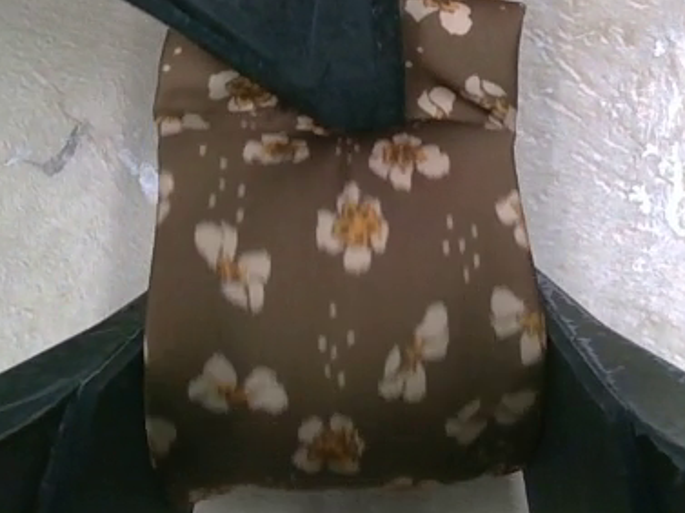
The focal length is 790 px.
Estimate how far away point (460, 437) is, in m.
0.107
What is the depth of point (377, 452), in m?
0.105
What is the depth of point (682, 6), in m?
0.169
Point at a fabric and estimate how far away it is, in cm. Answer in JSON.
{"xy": [346, 341], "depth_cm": 10.4}
